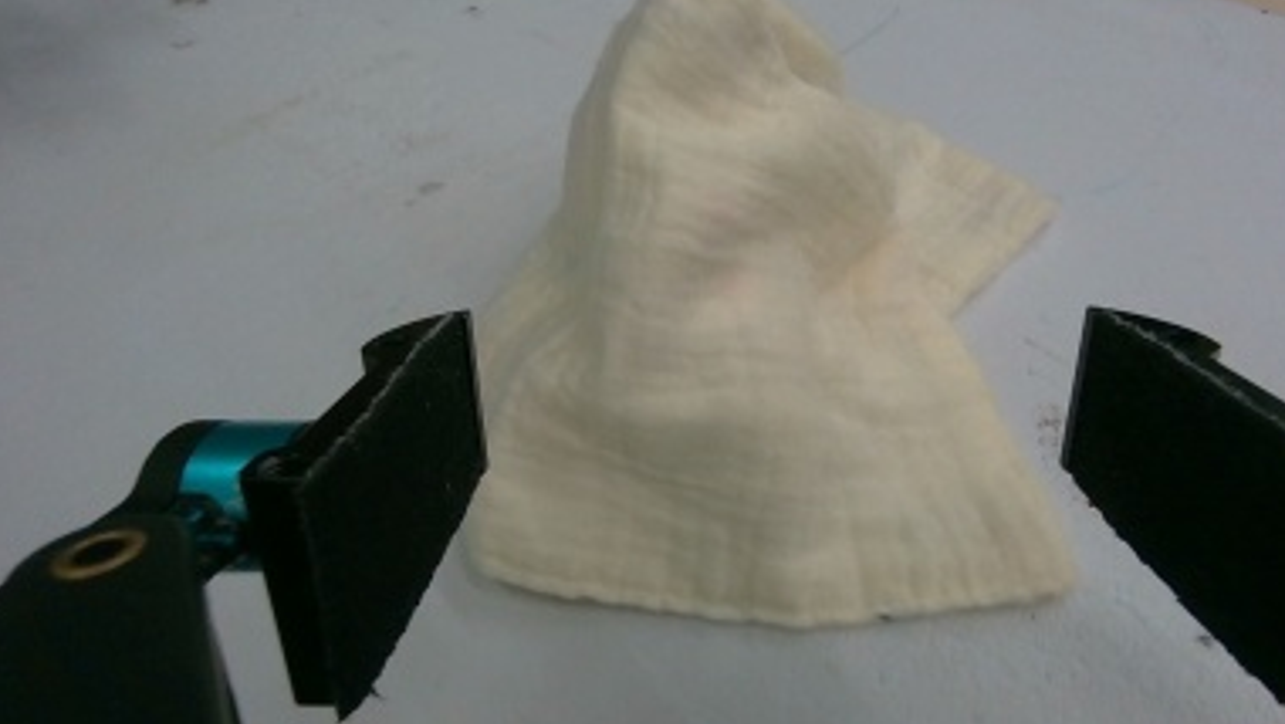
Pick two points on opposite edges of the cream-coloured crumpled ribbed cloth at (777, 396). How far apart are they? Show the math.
True size ≈ 14.3 cm
Edges: (767, 619), (796, 17)
Size in the image = √((796 − 767)² + (619 − 17)²) = 603 px
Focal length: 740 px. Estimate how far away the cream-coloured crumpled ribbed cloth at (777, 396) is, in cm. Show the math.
Depth = focal length × true size / size in the image = 740 × 14.3 / 603 = 17.5 cm
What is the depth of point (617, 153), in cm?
15.7
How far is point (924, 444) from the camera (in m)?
0.19
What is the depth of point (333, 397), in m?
0.20
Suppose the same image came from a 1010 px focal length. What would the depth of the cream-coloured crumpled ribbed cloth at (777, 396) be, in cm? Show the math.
Depth = focal length × true size / size in the image = 1010 × 14.3 / 603 = 24.0 cm
